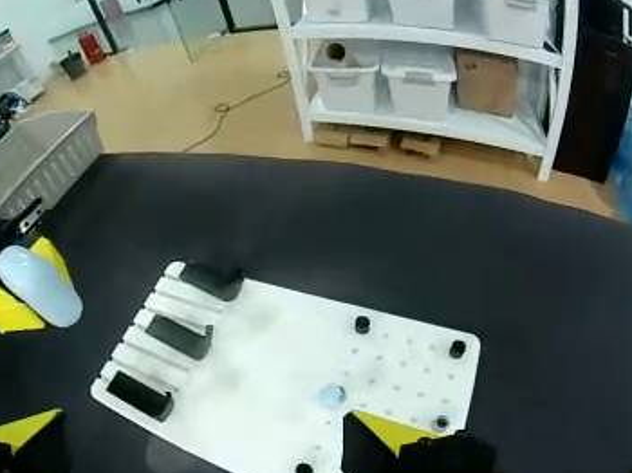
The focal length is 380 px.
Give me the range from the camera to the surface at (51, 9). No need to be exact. I'd estimate 3.1 m.
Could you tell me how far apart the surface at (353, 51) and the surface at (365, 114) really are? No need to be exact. Approximately 0.3 m.
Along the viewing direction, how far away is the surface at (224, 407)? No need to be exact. Its depth is about 0.3 m.
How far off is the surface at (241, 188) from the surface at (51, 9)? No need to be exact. Roughly 4.8 m in a straight line.
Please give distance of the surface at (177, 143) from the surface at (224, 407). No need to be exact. Roughly 2.0 m in a straight line.
